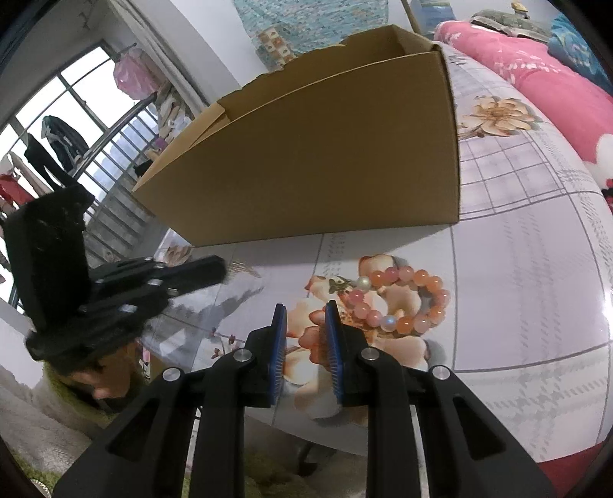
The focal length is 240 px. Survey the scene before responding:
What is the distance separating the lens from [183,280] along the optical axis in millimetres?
137

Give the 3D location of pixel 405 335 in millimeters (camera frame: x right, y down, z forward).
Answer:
(57, 46, 118)

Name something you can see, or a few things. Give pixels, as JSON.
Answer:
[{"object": "bead bracelet", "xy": [402, 301]}]

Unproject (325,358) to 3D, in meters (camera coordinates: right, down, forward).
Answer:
(0.013, 0.064, 0.134)

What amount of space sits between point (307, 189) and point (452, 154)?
91 mm

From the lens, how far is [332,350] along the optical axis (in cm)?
8.6

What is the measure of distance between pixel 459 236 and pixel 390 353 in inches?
3.41

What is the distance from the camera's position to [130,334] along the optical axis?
100 mm

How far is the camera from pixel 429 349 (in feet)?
0.35

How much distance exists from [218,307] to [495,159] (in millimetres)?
277

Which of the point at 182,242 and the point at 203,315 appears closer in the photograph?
the point at 203,315

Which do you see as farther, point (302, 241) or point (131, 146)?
point (131, 146)

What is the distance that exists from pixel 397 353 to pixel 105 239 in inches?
104.27

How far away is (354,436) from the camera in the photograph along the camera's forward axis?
9.7 centimetres

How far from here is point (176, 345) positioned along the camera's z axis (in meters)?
0.21

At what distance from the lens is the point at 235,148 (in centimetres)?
12.6

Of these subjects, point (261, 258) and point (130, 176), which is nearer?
point (261, 258)

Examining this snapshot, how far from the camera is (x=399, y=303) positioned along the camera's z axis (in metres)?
0.13
